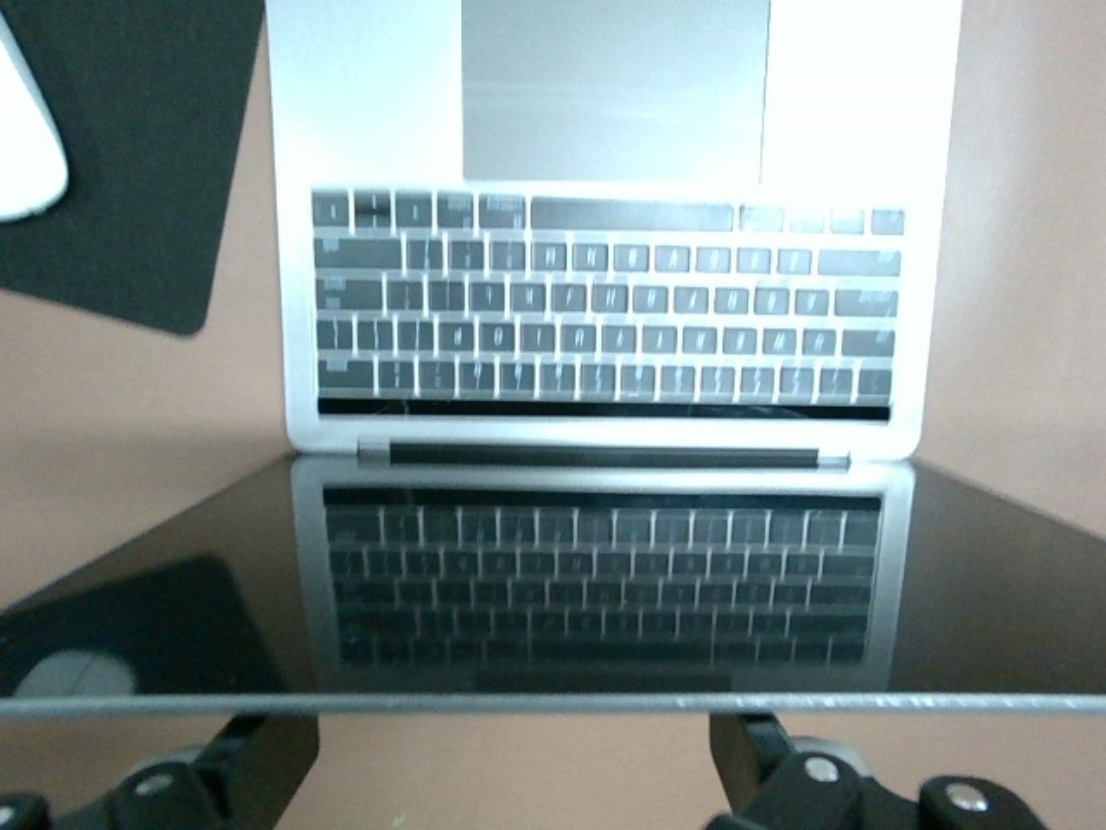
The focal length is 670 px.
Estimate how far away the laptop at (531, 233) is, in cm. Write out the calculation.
Physical span ≈ 30.3 cm
Edges: (279, 233), (939, 233)
Span in the image = 939 - 279 = 660 px
Depth = focal length * physical span / span in the image = 670 * 30.3 / 660 = 30.8 cm
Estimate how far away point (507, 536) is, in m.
0.227
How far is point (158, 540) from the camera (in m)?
0.210
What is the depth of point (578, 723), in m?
0.347
